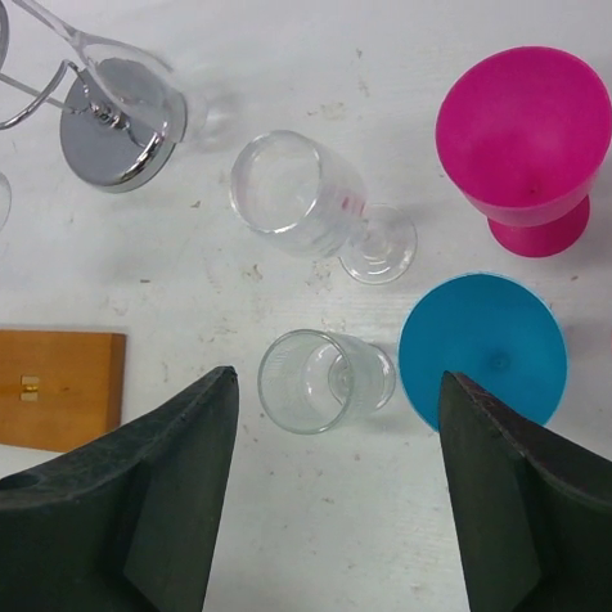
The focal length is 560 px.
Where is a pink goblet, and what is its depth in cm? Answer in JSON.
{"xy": [522, 129], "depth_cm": 28.6}
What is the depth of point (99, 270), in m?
0.58
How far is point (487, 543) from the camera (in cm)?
9.8
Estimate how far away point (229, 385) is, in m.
0.14
